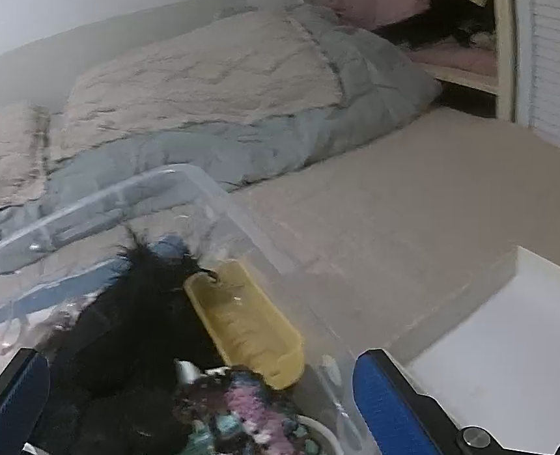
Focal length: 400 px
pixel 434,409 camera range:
3.3 in.
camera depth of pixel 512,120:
33.3 in.
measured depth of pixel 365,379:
4.3 in.
